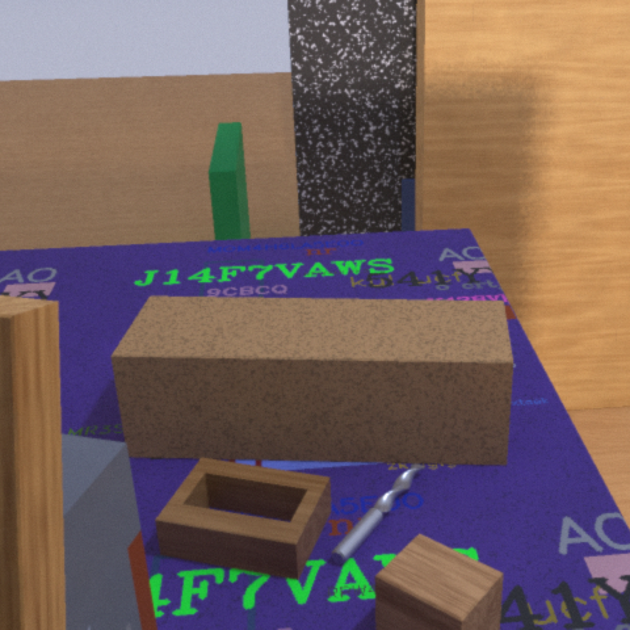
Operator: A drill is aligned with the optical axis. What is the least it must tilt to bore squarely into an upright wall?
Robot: 27°
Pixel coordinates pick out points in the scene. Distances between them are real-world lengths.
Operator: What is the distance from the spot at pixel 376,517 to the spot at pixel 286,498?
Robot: 4 centimeters
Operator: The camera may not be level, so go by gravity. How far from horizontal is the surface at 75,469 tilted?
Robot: 0°
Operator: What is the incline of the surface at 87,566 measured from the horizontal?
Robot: 90°
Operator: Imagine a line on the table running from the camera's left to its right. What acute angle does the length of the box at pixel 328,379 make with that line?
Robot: 7°
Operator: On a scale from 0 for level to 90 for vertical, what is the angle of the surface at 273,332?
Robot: 0°
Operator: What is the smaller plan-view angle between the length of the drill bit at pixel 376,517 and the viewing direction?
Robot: 35°
